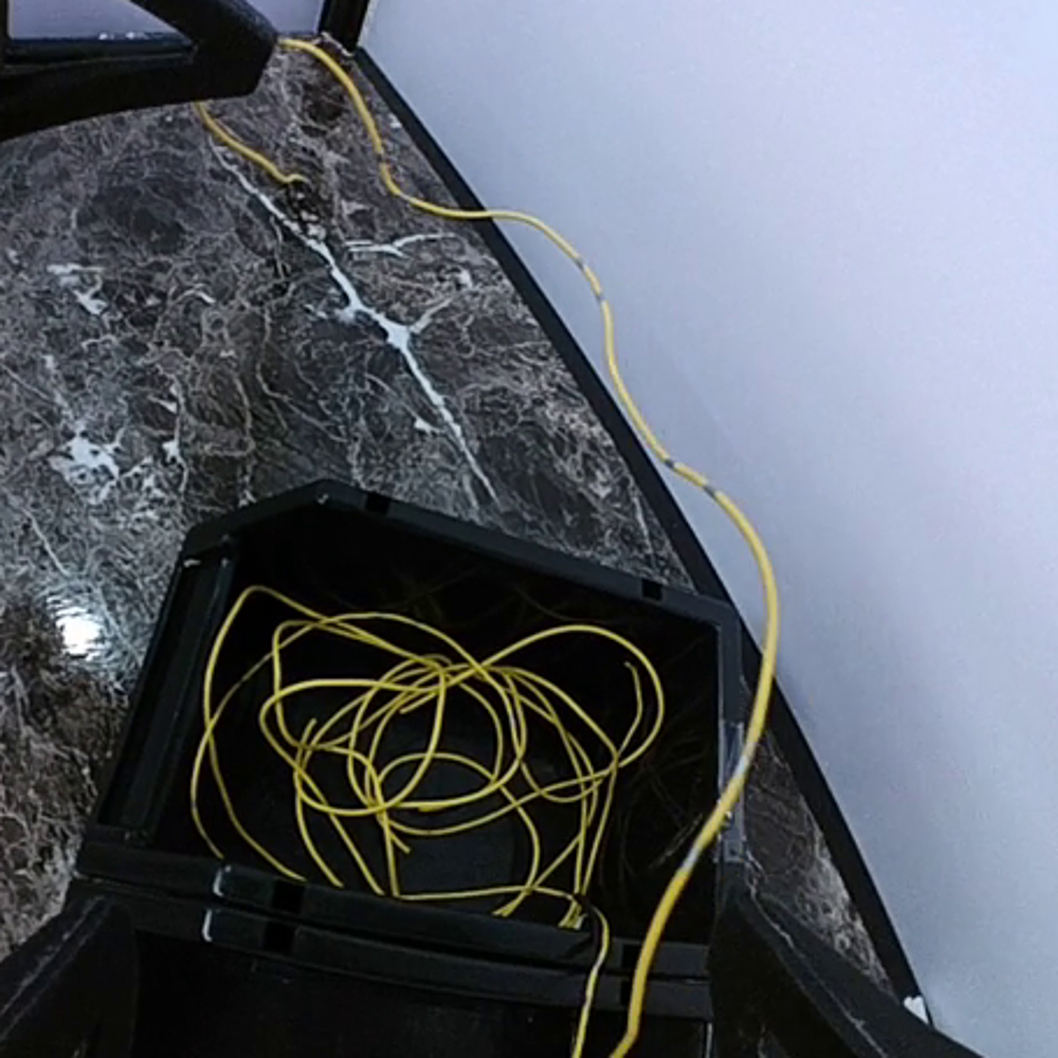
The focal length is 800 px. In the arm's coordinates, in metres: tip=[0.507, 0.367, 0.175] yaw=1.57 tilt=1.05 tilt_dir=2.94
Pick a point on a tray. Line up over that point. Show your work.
Tray: pixel (489, 538)
Spot straight below the gripper: (307, 969)
Gap right in the picture: about 0.047 m
Gap up in the picture: about 0.122 m
Picture right, in the arm's axes = (cos(yaw), sin(yaw)) = (cos(1.57), sin(1.57)) = (0.001, 1.000)
Picture up, in the arm's axes = (-sin(yaw), cos(yaw)) = (-1.000, 0.001)
Move = gap right * picture right + gap up * picture up = 0.047 * (0.001, 1.000) + 0.122 * (-1.000, 0.001) = (-0.122, 0.047) m
Goal = tip + move = (0.507, 0.367) + (-0.122, 0.047) = (0.385, 0.414) m
Distance to move = sqrt((-0.122)^2 + 0.047^2) = 0.131 m
Lined up before the move (within 0.02 m)? 0.131 >= 0.02, so no
